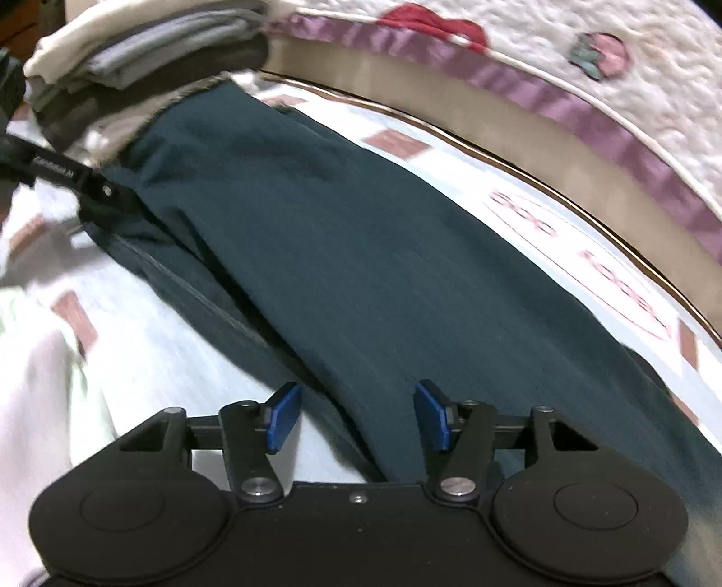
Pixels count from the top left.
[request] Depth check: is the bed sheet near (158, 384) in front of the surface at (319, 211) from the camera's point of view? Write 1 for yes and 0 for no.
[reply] 1
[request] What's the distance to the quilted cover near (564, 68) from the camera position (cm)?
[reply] 24.7 centimeters
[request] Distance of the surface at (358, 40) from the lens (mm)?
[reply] 373 millimeters
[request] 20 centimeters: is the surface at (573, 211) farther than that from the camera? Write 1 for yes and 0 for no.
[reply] 1
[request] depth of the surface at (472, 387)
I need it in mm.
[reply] 154 millimeters
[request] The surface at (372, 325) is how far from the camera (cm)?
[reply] 16.8 centimeters
